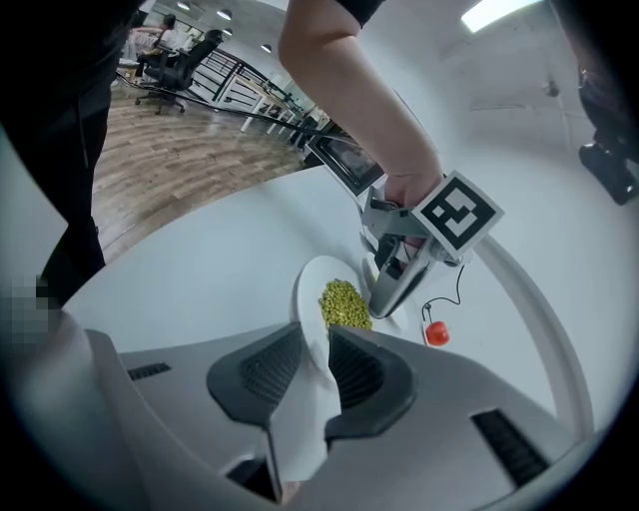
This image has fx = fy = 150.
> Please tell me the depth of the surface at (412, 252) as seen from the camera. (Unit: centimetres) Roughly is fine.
15 cm
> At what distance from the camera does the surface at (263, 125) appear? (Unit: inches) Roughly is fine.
124 in
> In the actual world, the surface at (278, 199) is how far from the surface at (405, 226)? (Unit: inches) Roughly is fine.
7 in
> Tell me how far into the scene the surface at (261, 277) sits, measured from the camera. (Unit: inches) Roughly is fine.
5 in
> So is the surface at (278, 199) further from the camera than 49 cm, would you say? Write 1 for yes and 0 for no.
0
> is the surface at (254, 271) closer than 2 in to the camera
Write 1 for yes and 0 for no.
0
